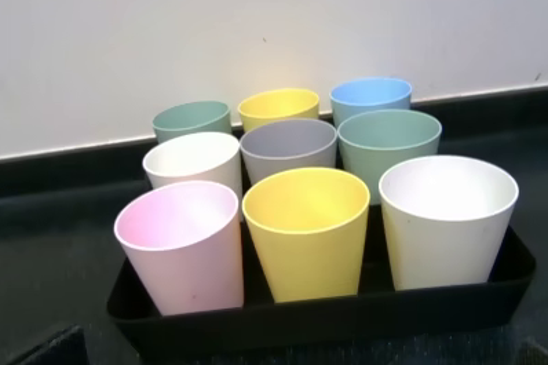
Q1. To set a block down between the yellow cup located at 306,233 and the white cup located at 448,222 in the image, which side of the white cup located at 448,222 should it go on, left or right?
A1. Left.

Q2. The arm sets a ruler down so it separates the yellow cup located at 306,233 from the white cup located at 448,222. Which side of the ruler is the white cup located at 448,222 on in the image, left or right?
A2. Right.

Q3. One statement says the pink cup located at 182,247 is right of the image centre; another says it is left. Which should be accepted, the second or the first?
A3. The second.

